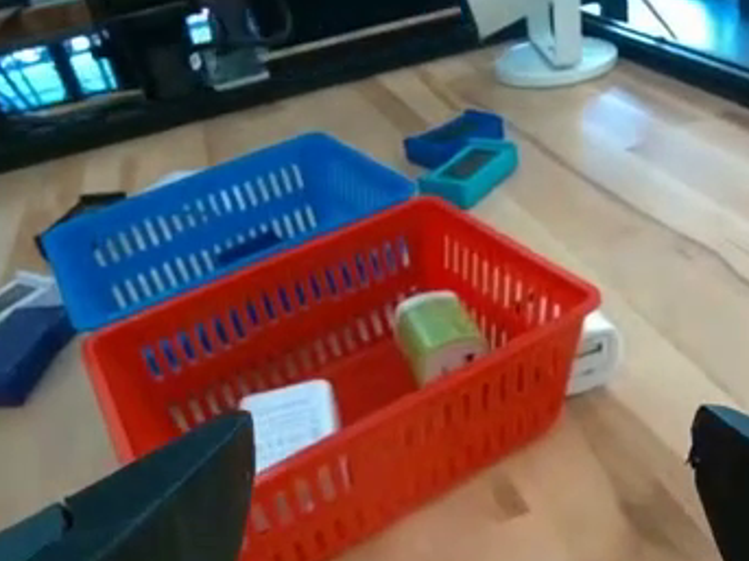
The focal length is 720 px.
Estimate how far from the lens the red basket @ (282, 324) is. I need it in cm. No need to be exact. Spell it out. -> Thirty centimetres
Are my fingertips within 12 centimetres of the white charger @ (597, 350)? Yes or no? -> No
Sideways distance, fingertips to the red basket in cm? No need to be exact. Spell it out. -> Left: seven centimetres
